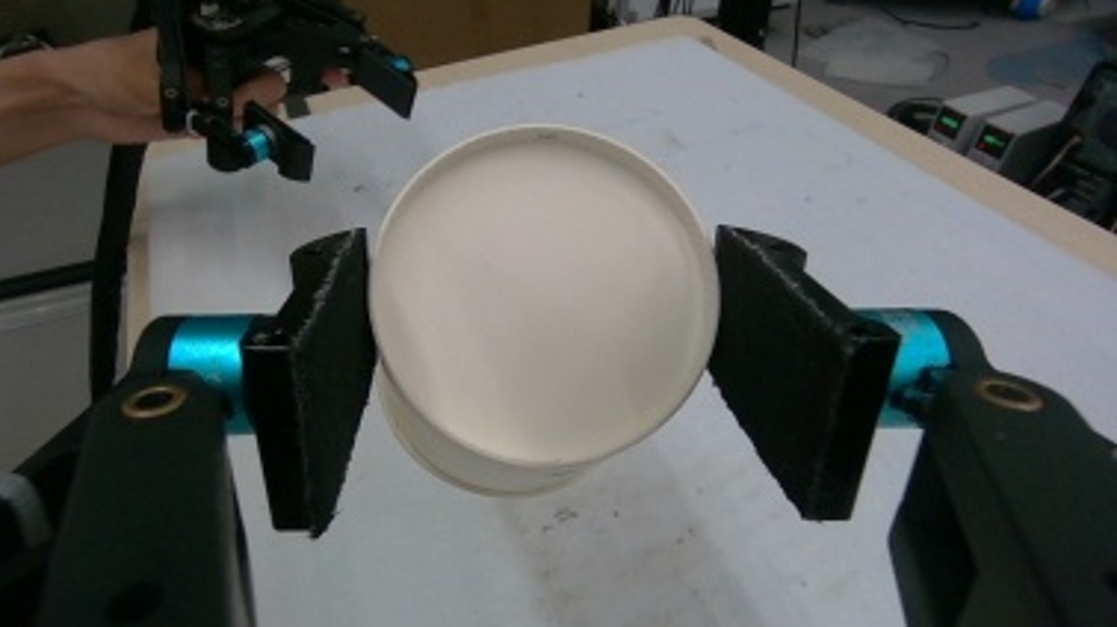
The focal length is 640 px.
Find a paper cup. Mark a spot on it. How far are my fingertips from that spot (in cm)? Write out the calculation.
Where the fingertips would meet: pixel (540, 350), depth ≈ 11.2 cm
Paper cup: pixel (545, 276), depth ≈ 10.1 cm
Ahead = object depth - fingertip depth = 10.1 - 11.2 = -1.1 cm
Right of the fingertips ≈ 0.0 cm
Down from the fingertips ≈ -1.2 cm
Total distance = √(ahead² + right² + down²) = √((-1.1)² + 0.0² + (-1.2)²) = 1.6 cm
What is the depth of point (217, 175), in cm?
49.0
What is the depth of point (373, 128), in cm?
53.0
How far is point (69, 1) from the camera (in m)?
2.300
